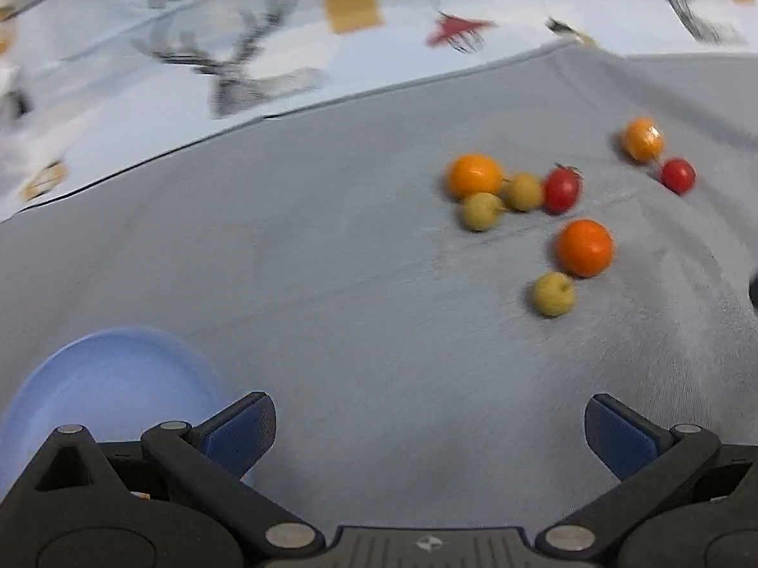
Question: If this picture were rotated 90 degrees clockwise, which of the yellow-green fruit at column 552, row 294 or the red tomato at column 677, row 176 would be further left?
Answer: The yellow-green fruit

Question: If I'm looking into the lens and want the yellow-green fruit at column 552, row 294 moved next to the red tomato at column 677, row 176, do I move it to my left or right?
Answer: Left

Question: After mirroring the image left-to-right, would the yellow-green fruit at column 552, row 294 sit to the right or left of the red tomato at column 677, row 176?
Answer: Right

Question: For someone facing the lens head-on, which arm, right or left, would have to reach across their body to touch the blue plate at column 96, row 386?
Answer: Left

